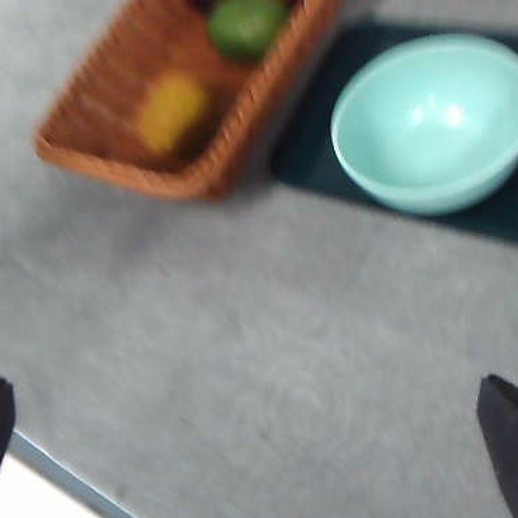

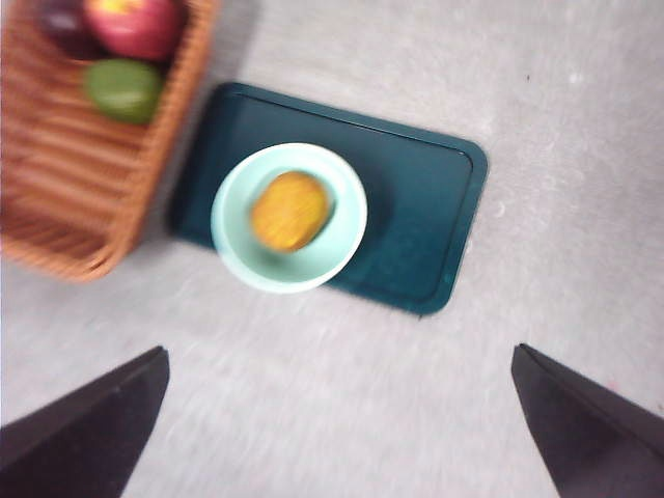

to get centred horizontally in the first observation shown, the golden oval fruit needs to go right.
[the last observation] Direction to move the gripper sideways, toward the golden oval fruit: left.
